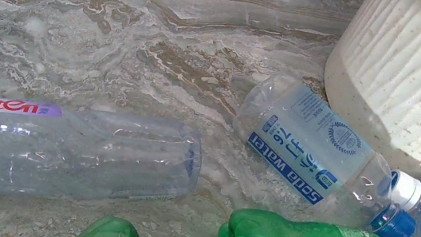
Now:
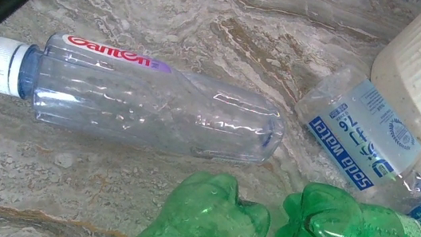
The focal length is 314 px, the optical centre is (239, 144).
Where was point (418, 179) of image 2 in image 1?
[367, 185]
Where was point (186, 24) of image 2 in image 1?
[110, 56]
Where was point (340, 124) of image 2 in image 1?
[274, 138]
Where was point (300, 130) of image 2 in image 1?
[242, 148]
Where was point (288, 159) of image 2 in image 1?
[229, 182]
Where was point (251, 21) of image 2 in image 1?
[184, 42]
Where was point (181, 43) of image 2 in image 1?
[103, 77]
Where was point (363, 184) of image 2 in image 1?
[314, 198]
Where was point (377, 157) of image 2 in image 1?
[318, 168]
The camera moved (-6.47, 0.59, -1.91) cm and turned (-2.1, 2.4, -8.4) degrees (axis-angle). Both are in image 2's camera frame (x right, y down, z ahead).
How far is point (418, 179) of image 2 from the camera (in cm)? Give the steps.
Same point in image 1: (367, 185)
Lens distortion: small
Corrected for the turn = (367, 185) rotated by (2.1, -2.4, 8.4) degrees = (345, 190)
Parallax in x = 345 − 418 = -73 px
Pixels from centre = 345 − 239 = 106 px
Depth = (focal length × move right − pixels from centre × move ahead) ÷ parallax = (314 × (-6.47) − 106 × (-1.91)) ÷ (-73) = (-2031.58 − (-202.46)) ÷ (-73) = -1829.12 ÷ (-73) = 25.1 cm
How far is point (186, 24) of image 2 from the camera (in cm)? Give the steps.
Same point in image 1: (110, 56)
Lens distortion: small
Corrected for the turn = (110, 56) rotated by (2.1, -2.4, 8.4) degrees = (108, 22)
Parallax in x = 108 − 186 = -78 px
Pixels from centre = 108 − 239 = -131 px
Depth = (focal length × move right − pixels from centre × move ahead) ÷ parallax = (314 × (-6.47) − (-131) × (-1.91)) ÷ (-78) = (-2031.58 − 250.21) ÷ (-78) = -2281.79 ÷ (-78) = 29.3 cm
